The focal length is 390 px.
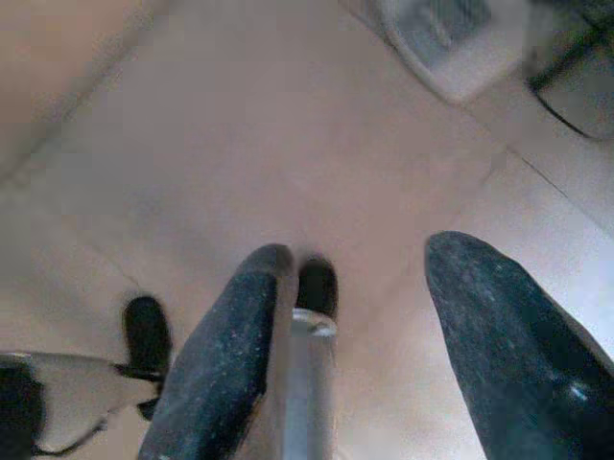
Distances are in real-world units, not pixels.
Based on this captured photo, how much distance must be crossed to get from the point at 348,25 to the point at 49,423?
0.629 meters

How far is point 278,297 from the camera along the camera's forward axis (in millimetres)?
70

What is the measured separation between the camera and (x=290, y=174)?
621 mm

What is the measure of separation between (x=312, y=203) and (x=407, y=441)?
40.4 centimetres

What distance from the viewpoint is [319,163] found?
24.37 inches

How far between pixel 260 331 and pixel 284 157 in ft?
1.880

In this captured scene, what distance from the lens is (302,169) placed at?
2.035 ft

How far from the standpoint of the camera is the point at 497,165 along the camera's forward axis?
24.03 inches

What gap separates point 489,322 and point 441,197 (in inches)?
22.59

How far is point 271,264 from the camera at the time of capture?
7.6 cm

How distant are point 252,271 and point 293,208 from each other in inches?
21.63

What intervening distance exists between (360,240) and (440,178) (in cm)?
16.0

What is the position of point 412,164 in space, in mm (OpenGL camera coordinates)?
(166, 91, -611)

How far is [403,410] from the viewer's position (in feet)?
1.970

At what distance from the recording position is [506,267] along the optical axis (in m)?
0.071

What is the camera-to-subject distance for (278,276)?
0.241ft

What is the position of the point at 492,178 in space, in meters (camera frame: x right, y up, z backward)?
(0.294, 0.068, -0.608)

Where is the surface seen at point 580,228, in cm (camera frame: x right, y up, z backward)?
(43.4, -1.1, -60.5)
